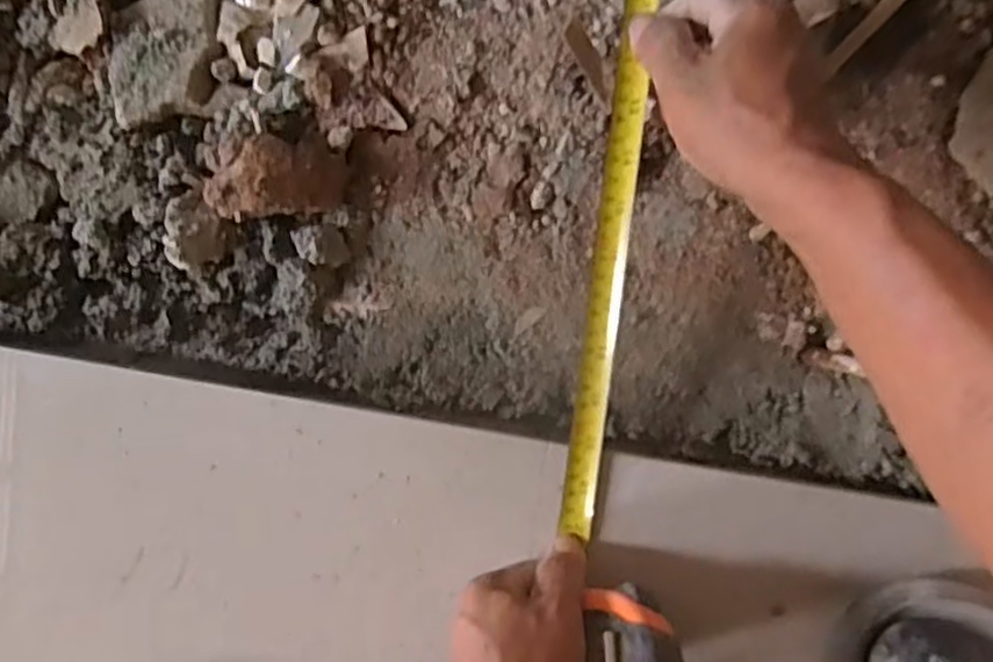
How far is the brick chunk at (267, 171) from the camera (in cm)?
44.3
